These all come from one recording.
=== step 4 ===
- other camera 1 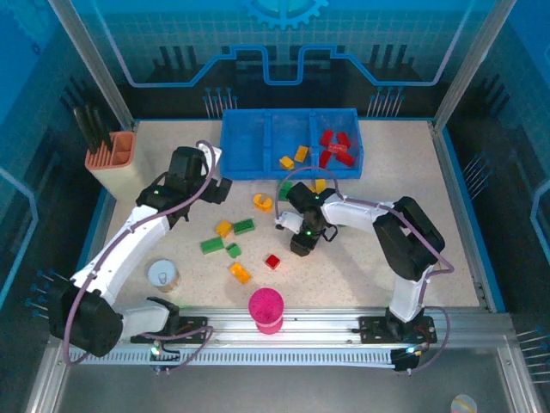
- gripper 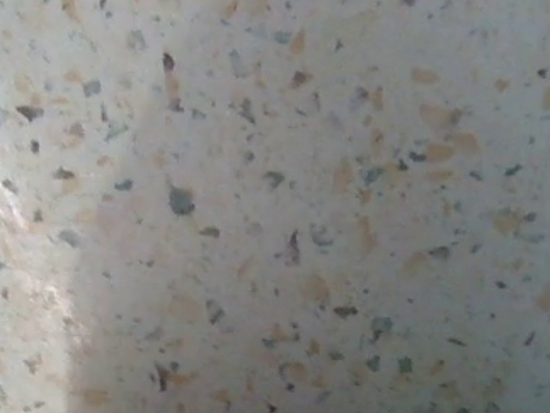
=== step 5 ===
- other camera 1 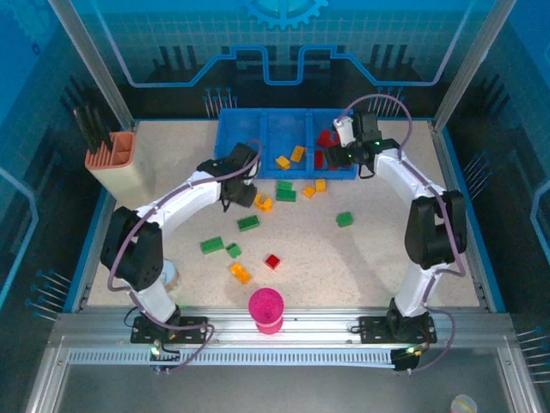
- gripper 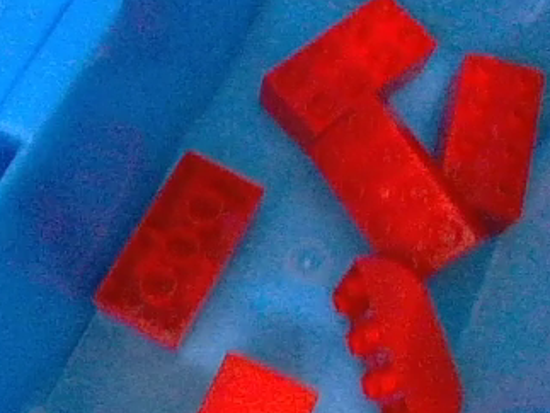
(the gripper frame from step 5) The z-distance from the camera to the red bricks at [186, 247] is 227 millimeters.
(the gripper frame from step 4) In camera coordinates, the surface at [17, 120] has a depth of 86 millimeters.
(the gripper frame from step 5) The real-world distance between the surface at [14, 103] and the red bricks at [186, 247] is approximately 95 millimeters.
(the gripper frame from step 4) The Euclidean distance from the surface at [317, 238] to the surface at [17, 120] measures 42 millimeters.
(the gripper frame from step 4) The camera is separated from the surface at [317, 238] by 85 millimeters.
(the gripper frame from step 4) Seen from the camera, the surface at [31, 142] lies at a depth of 87 millimeters.
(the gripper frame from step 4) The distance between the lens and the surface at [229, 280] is 87 millimeters.
